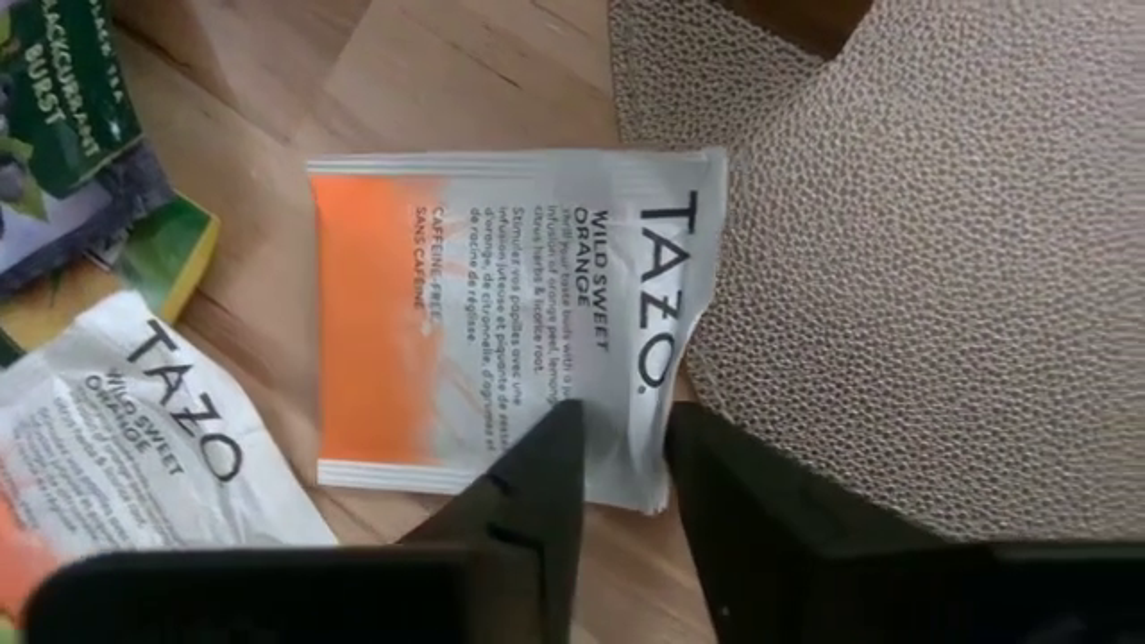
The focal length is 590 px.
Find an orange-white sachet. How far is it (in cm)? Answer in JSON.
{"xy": [519, 322], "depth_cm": 9.6}
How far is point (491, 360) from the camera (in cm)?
9.7
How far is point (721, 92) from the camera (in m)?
0.093
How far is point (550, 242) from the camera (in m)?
0.097
